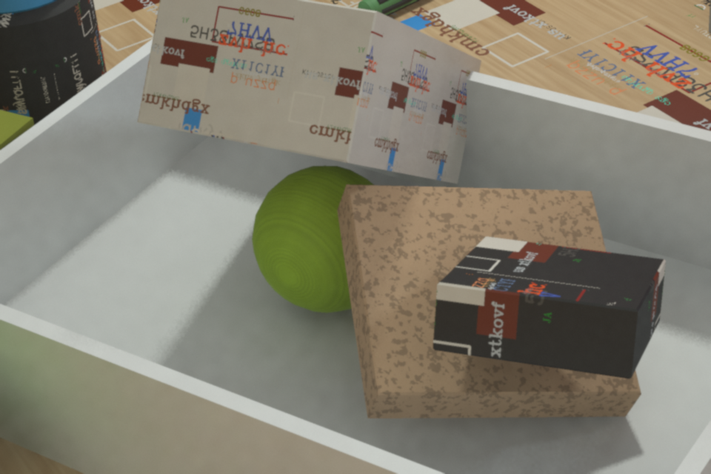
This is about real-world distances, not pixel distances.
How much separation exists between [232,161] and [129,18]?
0.192m

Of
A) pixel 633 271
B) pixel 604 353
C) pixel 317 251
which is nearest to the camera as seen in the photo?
pixel 604 353

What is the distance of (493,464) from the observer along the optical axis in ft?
2.407

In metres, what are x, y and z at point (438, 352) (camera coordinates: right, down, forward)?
(0.034, 0.048, 0.724)

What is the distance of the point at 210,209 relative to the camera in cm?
90.4

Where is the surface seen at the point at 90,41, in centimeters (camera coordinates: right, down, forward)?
(-14.5, -10.7, 95.1)

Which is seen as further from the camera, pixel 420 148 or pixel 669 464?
pixel 420 148

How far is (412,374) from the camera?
2.346 feet

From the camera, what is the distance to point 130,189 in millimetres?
914

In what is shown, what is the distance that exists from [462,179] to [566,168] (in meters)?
0.064

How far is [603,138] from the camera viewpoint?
82.3 cm

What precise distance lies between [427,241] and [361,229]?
29mm

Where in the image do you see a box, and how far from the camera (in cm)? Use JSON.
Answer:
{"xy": [401, 301], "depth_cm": 73.5}

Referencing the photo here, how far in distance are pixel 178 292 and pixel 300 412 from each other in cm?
11.2

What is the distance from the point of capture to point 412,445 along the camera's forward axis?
0.747 m

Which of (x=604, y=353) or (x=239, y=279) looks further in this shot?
(x=239, y=279)

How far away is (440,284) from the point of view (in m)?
0.664

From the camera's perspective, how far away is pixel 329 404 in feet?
2.535
